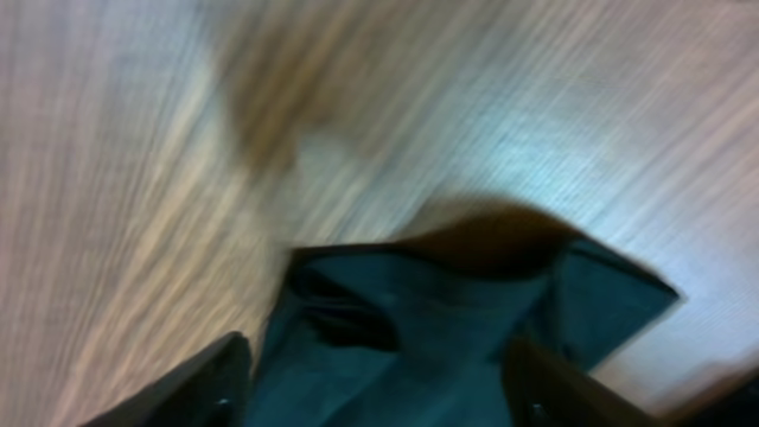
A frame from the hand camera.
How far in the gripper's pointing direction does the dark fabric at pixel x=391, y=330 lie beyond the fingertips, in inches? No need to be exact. 3 inches
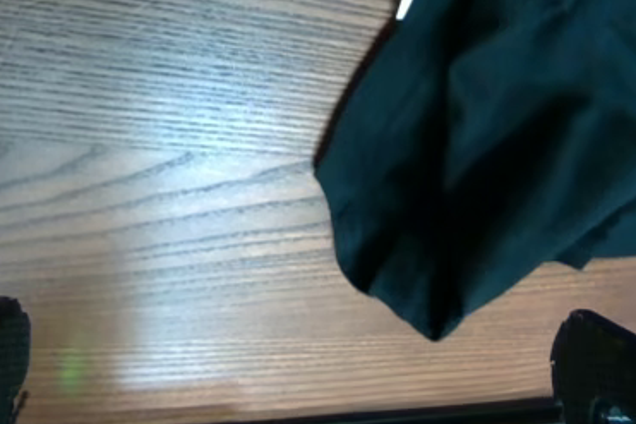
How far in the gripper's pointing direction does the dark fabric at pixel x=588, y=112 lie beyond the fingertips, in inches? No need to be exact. 5 inches
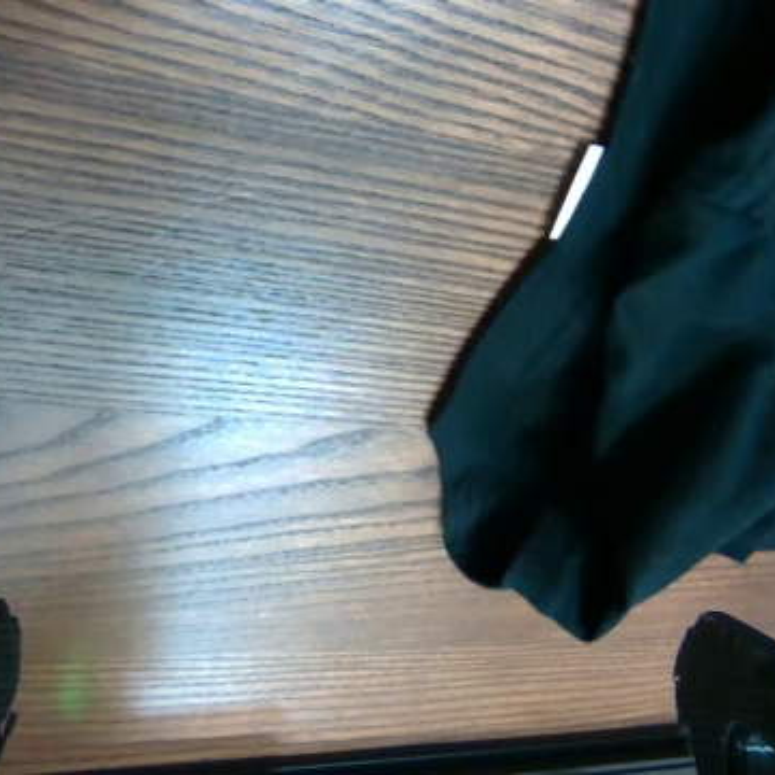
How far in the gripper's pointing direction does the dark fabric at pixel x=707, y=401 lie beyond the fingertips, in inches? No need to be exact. 5 inches
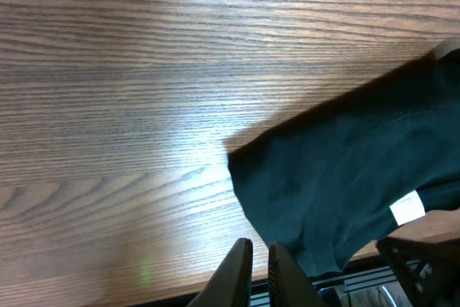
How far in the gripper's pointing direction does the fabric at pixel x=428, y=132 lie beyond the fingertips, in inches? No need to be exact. 5 inches
